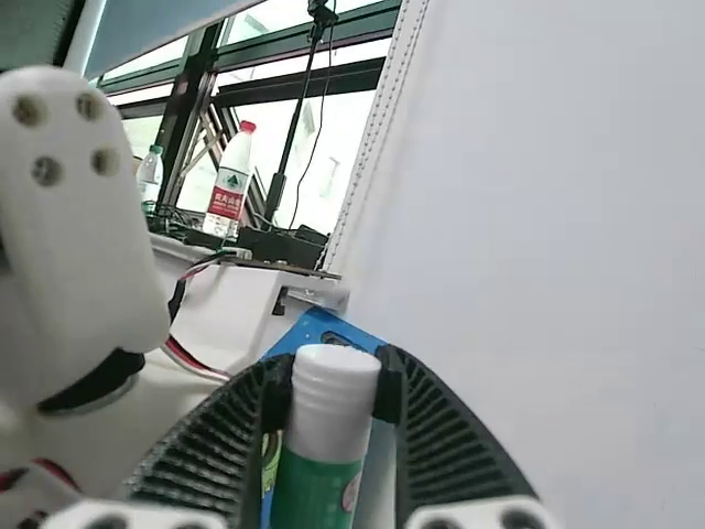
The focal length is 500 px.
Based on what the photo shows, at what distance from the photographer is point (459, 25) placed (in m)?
0.637

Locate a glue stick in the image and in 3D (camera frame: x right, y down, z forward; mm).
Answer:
[325,442], at (-9, 42, 118)

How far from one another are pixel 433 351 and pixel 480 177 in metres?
0.197

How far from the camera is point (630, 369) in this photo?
16.17 inches

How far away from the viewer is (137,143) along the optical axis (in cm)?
164.0

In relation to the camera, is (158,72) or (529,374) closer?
(529,374)

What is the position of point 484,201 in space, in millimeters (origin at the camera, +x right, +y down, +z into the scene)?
(131, -69, 540)

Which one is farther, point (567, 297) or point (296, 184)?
point (296, 184)

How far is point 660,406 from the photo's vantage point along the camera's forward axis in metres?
0.392

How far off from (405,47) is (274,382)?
668 mm

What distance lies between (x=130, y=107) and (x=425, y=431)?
6.363ft

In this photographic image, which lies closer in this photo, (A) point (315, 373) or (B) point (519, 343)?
(A) point (315, 373)

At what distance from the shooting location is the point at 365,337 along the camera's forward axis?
1.817 ft

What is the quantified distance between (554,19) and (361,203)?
0.304m

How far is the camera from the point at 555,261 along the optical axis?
47.3cm

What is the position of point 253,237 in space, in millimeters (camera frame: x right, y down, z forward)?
(-166, -42, 748)

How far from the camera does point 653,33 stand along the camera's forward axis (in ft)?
1.583

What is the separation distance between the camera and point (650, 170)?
0.448 meters
